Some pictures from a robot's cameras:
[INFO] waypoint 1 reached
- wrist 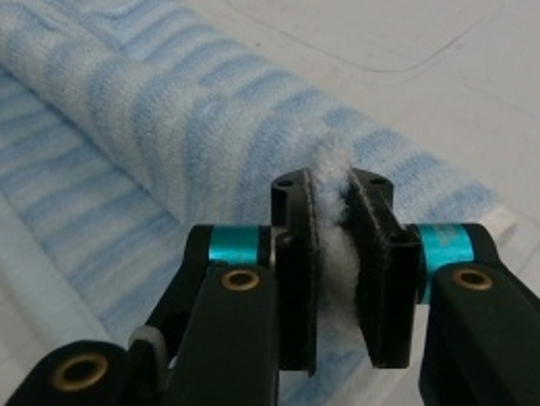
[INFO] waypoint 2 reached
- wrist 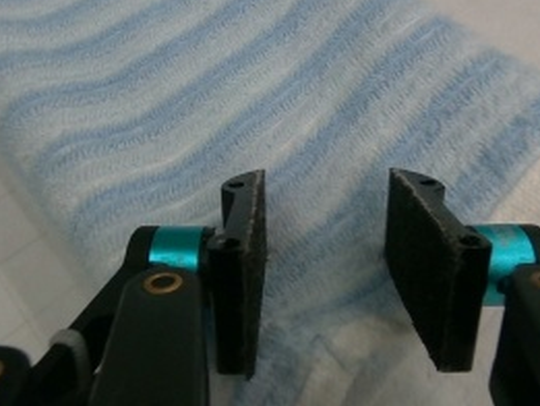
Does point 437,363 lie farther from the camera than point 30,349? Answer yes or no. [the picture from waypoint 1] No
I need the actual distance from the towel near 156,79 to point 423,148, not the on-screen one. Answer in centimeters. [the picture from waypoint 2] About 9.0 centimetres
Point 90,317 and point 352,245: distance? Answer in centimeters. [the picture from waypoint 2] About 5.7 centimetres
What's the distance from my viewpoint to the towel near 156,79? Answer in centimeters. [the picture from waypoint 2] About 15.2 centimetres
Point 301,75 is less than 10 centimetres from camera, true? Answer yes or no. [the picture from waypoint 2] No
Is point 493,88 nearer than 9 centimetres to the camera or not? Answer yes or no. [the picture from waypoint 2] No
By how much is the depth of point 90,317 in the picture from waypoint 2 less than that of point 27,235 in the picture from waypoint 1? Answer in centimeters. 10.1 centimetres
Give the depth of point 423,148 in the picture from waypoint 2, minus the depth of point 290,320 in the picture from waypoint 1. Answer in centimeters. 5.3 centimetres
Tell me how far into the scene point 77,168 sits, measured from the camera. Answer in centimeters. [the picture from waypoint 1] About 18.8 centimetres
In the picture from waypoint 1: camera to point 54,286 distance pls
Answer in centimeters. About 15.3 centimetres
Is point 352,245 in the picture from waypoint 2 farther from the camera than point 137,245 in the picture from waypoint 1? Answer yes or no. No
